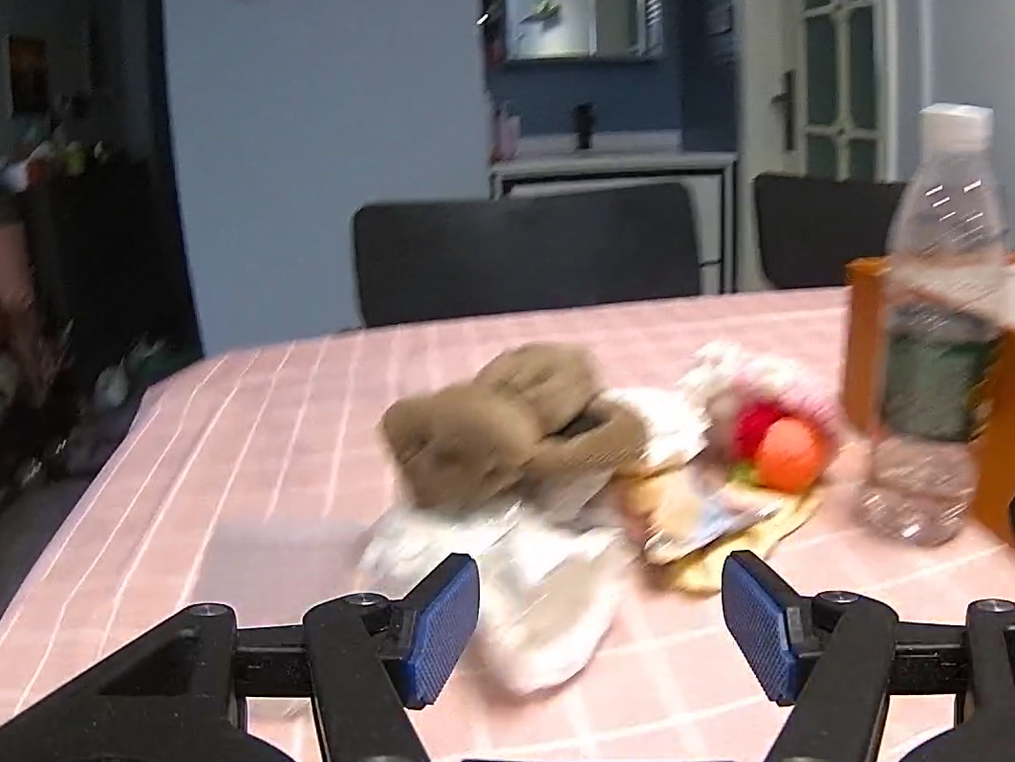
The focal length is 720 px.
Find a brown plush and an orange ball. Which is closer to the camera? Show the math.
Brown plush: at (534, 421), depth ~ 34.6 cm
Orange ball: at (788, 460), depth ~ 38.2 cm
Depths: 34.6 < 38.2
Closer to the camera: brown plush
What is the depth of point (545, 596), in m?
0.276
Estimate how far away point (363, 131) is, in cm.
182.8
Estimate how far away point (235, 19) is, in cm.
161.1
